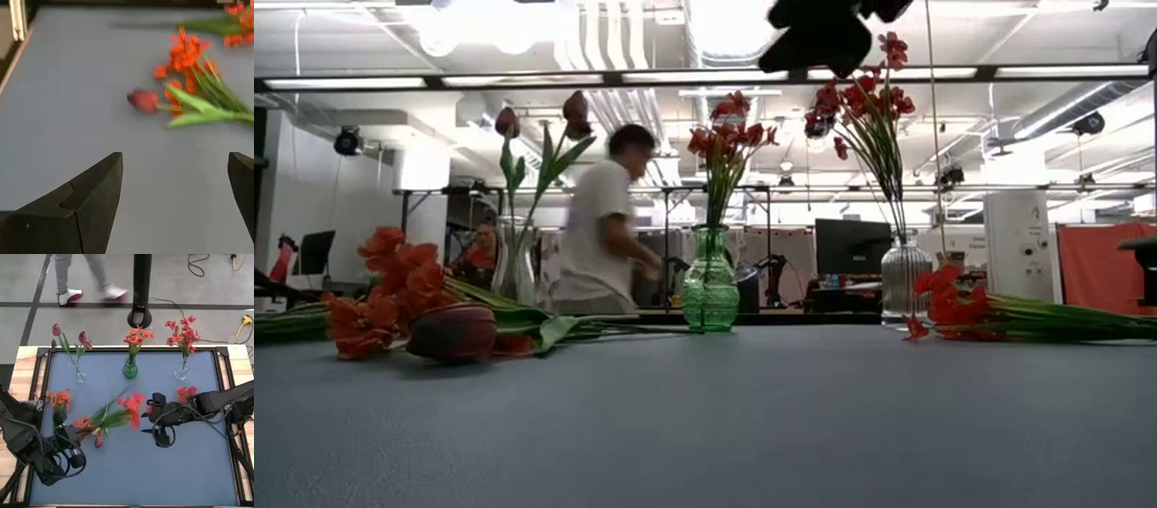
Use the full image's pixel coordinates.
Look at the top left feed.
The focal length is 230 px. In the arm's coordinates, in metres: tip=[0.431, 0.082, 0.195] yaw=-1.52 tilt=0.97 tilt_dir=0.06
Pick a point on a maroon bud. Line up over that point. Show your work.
Maroon bud: pixel (143, 100)
Spot straight below the gripper: (171, 236)
Gap right in the image ≈ -0.036 m
Gap up in the image ≈ 0.177 m
Image right, in the arm's axes = (cos(yaw), sin(yaw)) = (cos(-1.52), sin(-1.52)) = (0.051, -0.999)
Image up, in the arm's axes = (-sin(yaw), cos(yaw)) = (0.999, 0.051)
Move = gap right * image right + gap up * image up = -0.036 * (0.051, -0.999) + 0.177 * (0.999, 0.051) = (0.175, 0.045) m
New position = tip + move = (0.431, 0.082) + (0.175, 0.045) = (0.606, 0.127) m
Length of the move = sqrt(0.175^2 + 0.045^2) = 0.181 m
Lined up already (within 0.02 m)? 0.181 >= 0.02, so no
